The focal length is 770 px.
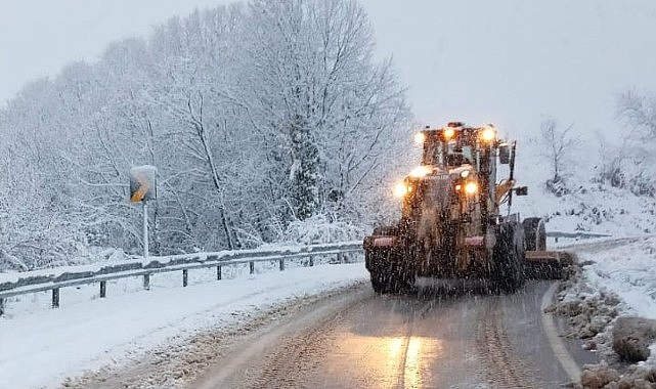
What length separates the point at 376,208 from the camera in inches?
1112

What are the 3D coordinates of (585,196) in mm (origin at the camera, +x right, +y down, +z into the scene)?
(16800, 100, 49875)

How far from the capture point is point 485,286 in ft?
54.4

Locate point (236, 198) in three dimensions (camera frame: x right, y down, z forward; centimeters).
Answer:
(-345, 14, 2902)

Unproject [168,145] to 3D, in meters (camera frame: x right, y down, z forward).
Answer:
(-6.35, -1.93, 30.45)

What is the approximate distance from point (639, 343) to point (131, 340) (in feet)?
20.2

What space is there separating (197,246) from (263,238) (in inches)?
135

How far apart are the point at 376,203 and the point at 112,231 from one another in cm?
1080

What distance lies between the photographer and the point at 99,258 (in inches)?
991

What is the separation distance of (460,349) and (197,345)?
3.30 meters

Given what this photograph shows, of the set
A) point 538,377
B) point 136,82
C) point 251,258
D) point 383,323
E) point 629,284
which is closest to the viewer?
point 538,377

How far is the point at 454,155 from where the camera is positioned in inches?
660

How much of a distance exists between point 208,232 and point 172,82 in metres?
6.18

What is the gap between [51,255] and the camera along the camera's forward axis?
69.2 feet

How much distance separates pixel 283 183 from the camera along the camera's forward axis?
28688mm

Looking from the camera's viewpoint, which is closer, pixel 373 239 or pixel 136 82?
pixel 373 239

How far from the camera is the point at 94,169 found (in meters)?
30.4

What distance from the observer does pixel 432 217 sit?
14766mm

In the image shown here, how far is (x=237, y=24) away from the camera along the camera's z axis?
33.1 m

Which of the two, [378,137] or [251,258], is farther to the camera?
[378,137]

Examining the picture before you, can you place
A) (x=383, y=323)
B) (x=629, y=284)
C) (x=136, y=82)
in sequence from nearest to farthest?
(x=383, y=323) → (x=629, y=284) → (x=136, y=82)

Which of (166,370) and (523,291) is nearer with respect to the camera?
(166,370)

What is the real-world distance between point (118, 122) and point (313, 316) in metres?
21.4
